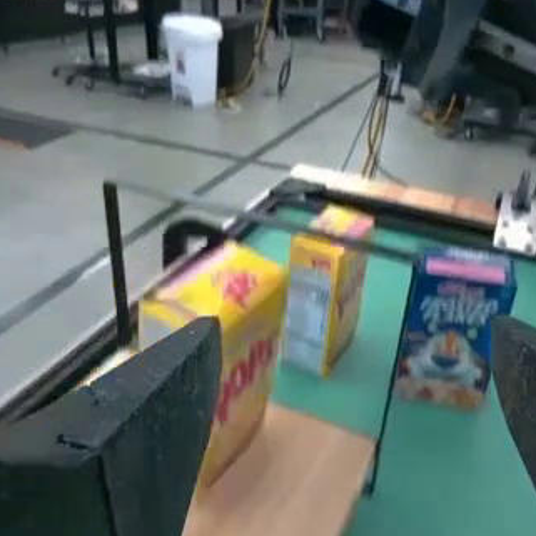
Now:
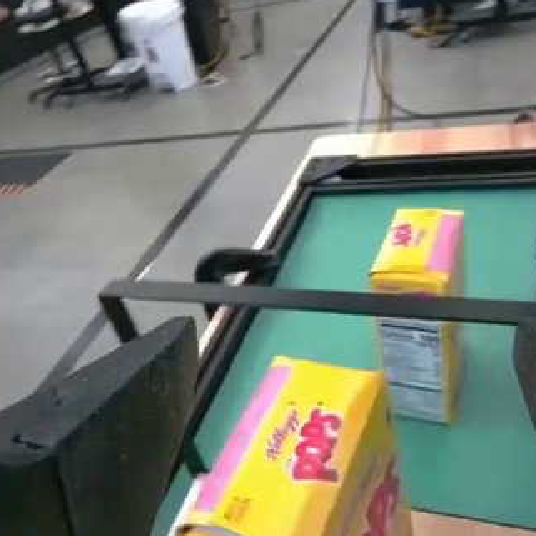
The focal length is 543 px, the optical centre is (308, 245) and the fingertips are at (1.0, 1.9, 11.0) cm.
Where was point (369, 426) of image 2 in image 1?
[270, 298]
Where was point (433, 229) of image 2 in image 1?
[348, 224]
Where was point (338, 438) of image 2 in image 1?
[252, 290]
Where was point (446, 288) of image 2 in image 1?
[341, 263]
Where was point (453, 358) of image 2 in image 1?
[336, 327]
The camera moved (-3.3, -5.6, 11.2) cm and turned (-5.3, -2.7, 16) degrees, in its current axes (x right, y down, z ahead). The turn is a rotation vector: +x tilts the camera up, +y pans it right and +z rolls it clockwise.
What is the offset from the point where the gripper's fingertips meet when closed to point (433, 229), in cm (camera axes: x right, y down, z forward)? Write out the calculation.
Match in image 1: (348, 224)
Lens distortion: small
Without the rotation = (348, 224) rotated by (5.3, 2.7, -16) degrees = (360, 160)
Parallax in x = 360 − 433 = -73 px
Pixels from centre = 360 − 308 = 52 px
Depth = (focal length × move right − pixels from centre × move ahead) / parallax = (543 × (-3.3) − 52 × 11.2) / (-73) = (-1791.9 − 582.4) / (-73) = -2374.3 / (-73) = 32.5 cm
Right of the camera = (x − centre x) × depth / focal length = (433 − 308) × 32.5 / 543 = 7.5 cm
Down from the camera = (y − centre y) × depth / focal length = (229 − 245) × 32.5 / 543 = -1.0 cm
Offset = (right, down, depth) − fingertips = (7.5, -1.0, 32.5) − (1.0, 1.9, 11.0) = (6.5, -2.9, 21.5) cm
If I closed now, would that point be between the fingertips? no
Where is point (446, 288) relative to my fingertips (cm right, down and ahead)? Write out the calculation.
Match in image 1: (341, 263)
Lens distortion: small
Without the rotation = (341, 263) rotated by (5.3, 2.7, -16) degrees = (363, 200)
Parallax in y = 200 − 288 = -88 px
Pixels from centre = 200 − 245 = -45 px
Depth = (focal length × move down − pixels from centre × move ahead) / parallax = (543 × (-5.6) − (-45) × 11.2) / (-88) = (-3040.8 − (-504)) / (-88) = -2536.8 / (-88) = 28.8 cm
Right of the camera = (x − centre x) × depth / focal length = (446 − 308) × 28.8 / 543 = 7.3 cm
Down from the camera = (y − centre y) × depth / focal length = (288 − 245) × 28.8 / 543 = 2.3 cm
Offset = (right, down, depth) − fingertips = (7.3, 2.3, 28.8) − (1.0, 1.9, 11.0) = (6.3, 0.4, 17.8) cm
If I closed now, would that point be between the fingertips? no
